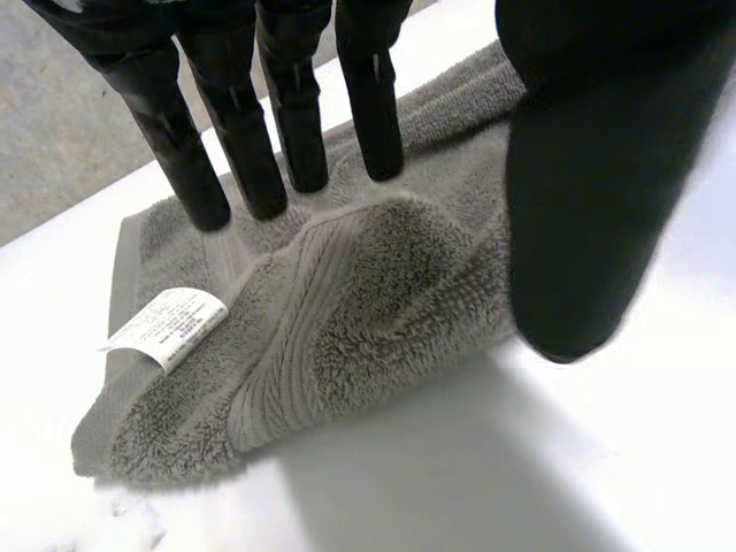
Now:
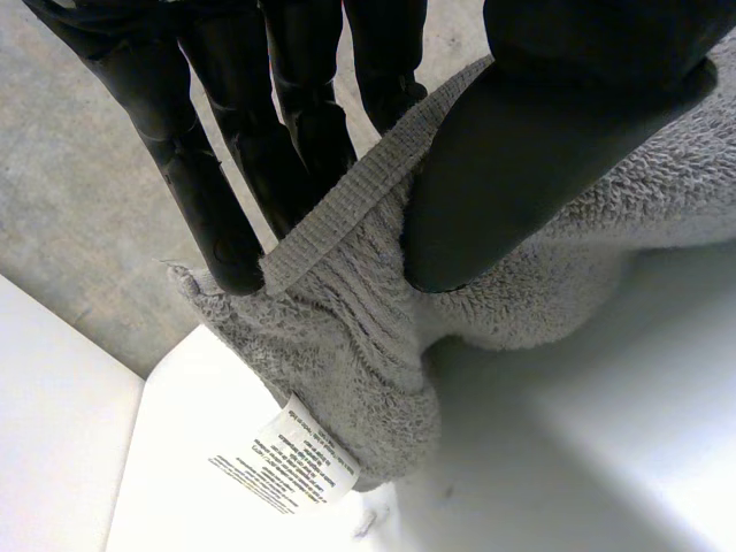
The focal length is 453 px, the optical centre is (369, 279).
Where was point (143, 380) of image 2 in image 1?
out of view
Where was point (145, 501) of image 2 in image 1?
out of view
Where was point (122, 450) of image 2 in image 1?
out of view
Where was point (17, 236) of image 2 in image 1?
out of view
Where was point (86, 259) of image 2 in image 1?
out of view
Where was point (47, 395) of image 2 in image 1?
out of view
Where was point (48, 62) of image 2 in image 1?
out of view
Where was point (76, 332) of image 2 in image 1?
out of view
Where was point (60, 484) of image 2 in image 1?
out of view
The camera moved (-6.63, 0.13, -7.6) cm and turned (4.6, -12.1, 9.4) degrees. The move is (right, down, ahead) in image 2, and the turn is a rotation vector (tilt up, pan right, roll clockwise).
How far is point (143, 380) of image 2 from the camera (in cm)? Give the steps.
In image 1: out of view, so can't triangulate
Depth ≈ 74.4 cm
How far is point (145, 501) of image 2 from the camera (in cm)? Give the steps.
In image 1: out of view, so can't triangulate
Depth ≈ 45.2 cm
